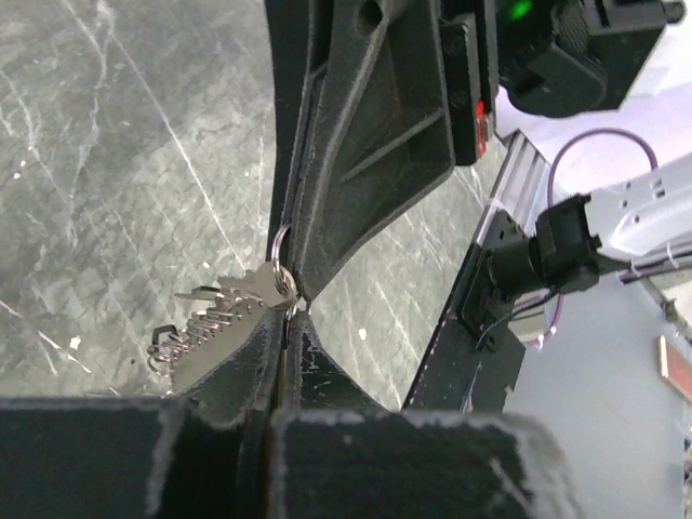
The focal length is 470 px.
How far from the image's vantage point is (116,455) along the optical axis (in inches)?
1.20

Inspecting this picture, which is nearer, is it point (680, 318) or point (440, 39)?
point (440, 39)

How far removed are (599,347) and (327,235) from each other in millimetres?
682

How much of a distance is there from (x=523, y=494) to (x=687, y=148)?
817 mm

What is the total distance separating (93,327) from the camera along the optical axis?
302mm

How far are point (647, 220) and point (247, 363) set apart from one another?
1.424 feet

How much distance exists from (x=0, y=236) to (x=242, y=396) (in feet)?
0.963

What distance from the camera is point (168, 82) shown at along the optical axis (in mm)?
397

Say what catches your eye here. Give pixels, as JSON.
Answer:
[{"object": "keyring", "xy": [276, 256]}]

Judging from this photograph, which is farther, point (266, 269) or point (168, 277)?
point (168, 277)

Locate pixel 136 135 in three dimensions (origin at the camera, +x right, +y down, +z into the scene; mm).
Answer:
(-169, -100, 365)

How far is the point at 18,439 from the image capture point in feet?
0.101

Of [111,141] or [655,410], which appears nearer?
[111,141]

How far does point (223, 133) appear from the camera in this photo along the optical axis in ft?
1.367

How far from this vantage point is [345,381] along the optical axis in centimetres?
8.9

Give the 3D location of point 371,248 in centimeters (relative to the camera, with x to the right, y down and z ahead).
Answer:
(2.5, -1.2, 48.4)

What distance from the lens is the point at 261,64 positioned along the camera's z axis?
1.550 ft

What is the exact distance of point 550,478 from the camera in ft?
0.106
